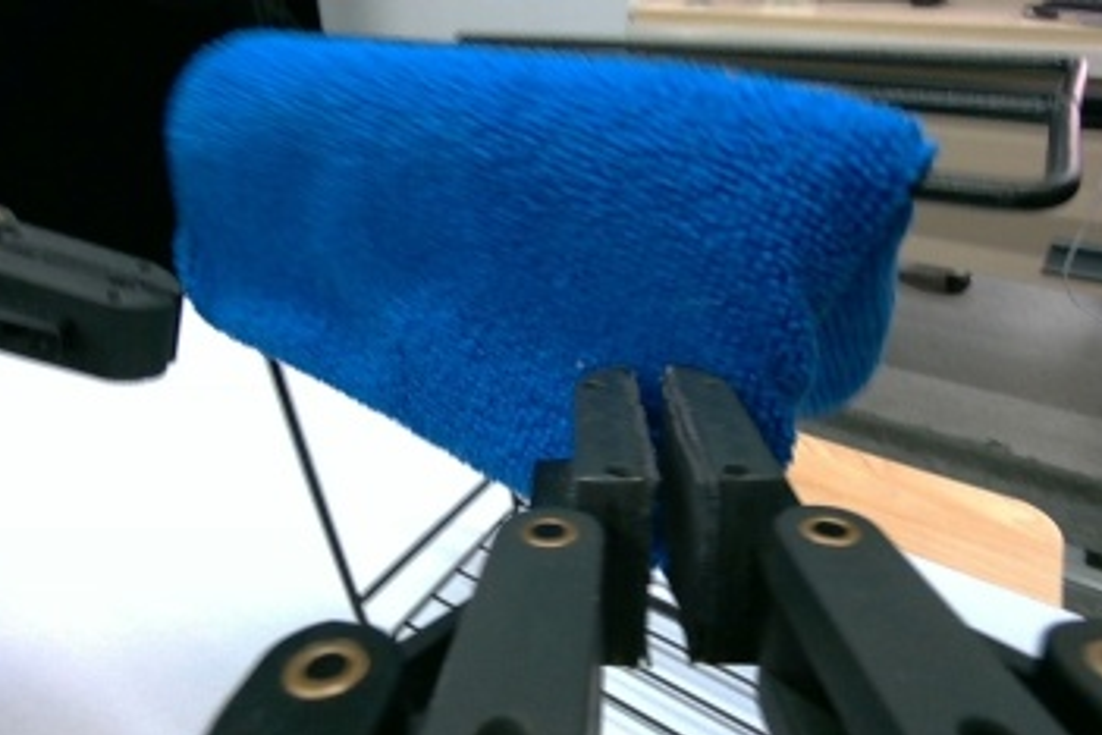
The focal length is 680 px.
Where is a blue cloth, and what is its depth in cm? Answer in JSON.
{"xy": [488, 221], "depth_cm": 13.0}
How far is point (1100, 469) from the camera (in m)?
1.28
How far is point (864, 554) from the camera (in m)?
0.06
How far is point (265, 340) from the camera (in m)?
0.17
